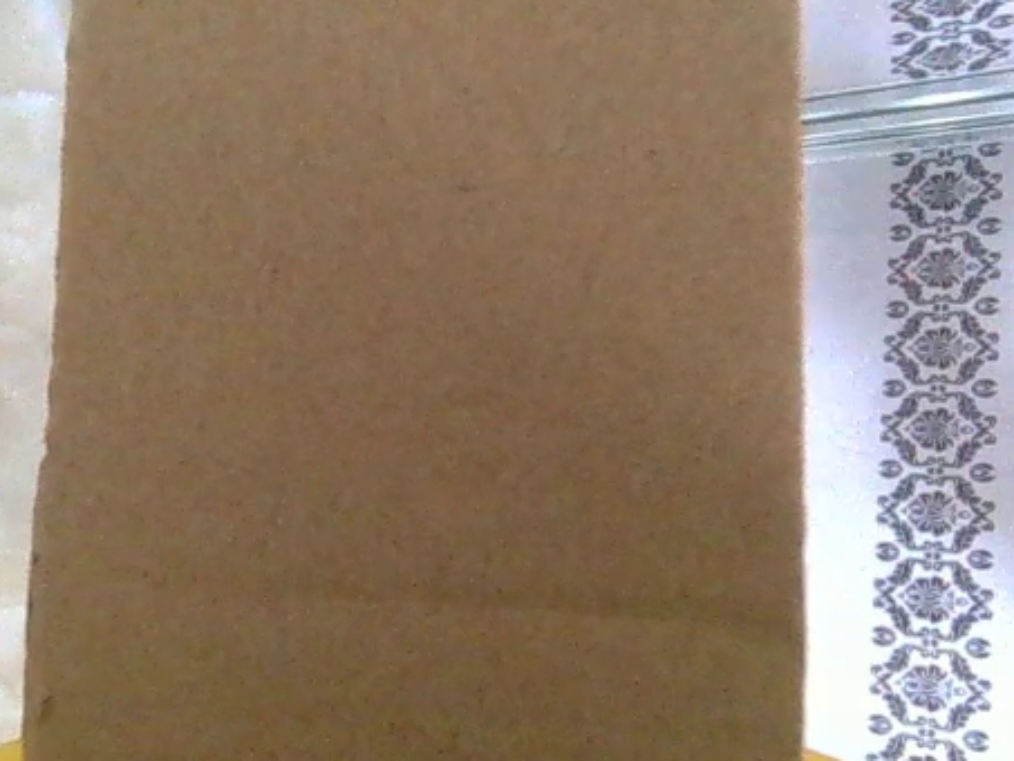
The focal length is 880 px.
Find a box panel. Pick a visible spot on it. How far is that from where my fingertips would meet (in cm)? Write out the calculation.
Where the fingertips would meet: pixel (391, 754), depth: about 9.4 cm
Box panel: pixel (421, 426), depth: about 5.3 cm
Forward = object depth - fingertip depth = 5.3 - 9.4 = -4.1 cm
Right of the fingertips: about 0.2 cm
Down from the fingertips: about -3.5 cm
Distance = sqrt(forward^2 + right^2 + down^2) = sqrt((-4.1)^2 + 0.2^2 + (-3.5)^2) = 5.4 cm
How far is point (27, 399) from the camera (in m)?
0.214
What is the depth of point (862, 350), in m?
0.652
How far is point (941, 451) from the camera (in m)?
0.612
